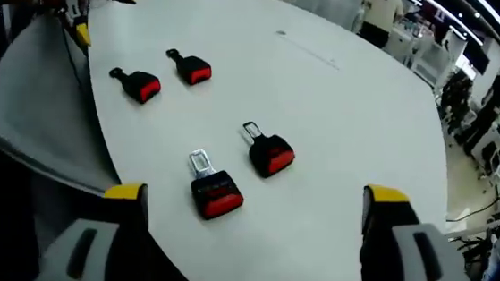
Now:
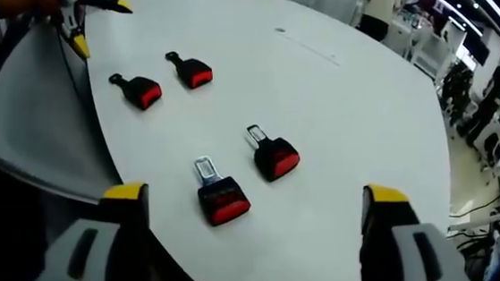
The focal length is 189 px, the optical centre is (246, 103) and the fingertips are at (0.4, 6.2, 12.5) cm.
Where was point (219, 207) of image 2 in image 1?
[211, 200]
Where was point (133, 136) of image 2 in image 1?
[131, 129]
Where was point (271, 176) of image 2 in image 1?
[266, 172]
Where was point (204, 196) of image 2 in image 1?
[197, 190]
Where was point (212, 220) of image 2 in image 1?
[204, 214]
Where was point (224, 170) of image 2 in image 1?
[219, 164]
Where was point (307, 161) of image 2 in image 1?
[302, 159]
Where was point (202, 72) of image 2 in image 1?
[201, 69]
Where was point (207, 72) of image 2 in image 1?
[206, 70]
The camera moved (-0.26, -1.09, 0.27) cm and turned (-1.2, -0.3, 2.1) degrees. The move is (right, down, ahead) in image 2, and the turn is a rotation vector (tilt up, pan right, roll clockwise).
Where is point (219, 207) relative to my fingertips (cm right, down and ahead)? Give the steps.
In image 1: (211, 200)
Lens distortion: too large to triangulate
Estimated depth ≈ 18.0 cm
Right of the camera ≈ -3.0 cm
Down from the camera ≈ 11.2 cm
Offset = (right, down, depth) − fingertips = (-3.0, 11.2, 18.0) − (0.4, 6.2, 12.5) = (-3.4, 5.0, 5.5) cm
Would closing now pinch that exact spot? no
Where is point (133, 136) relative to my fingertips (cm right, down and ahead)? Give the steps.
In image 1: (131, 129)
Lens distortion: too large to triangulate
Estimated depth ≈ 25.3 cm
Right of the camera ≈ -17.5 cm
Down from the camera ≈ 5.2 cm
Offset = (right, down, depth) − fingertips = (-17.5, 5.2, 25.3) − (0.4, 6.2, 12.5) = (-17.9, -1.0, 12.8) cm
Would closing now pinch that exact spot? no
